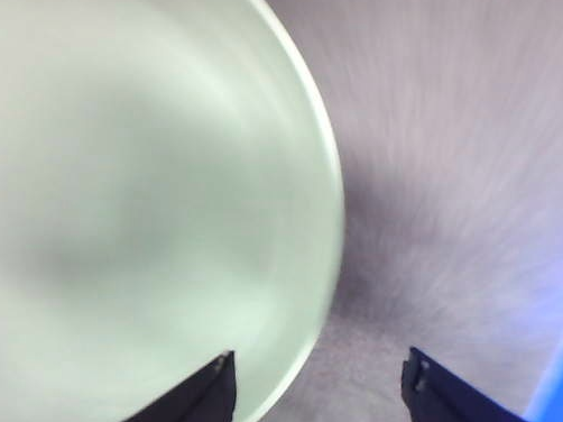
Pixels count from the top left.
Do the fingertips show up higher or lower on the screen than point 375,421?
higher
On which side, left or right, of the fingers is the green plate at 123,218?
left
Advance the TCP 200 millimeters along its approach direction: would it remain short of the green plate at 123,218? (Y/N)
N
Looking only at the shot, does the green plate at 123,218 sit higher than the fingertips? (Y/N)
Y
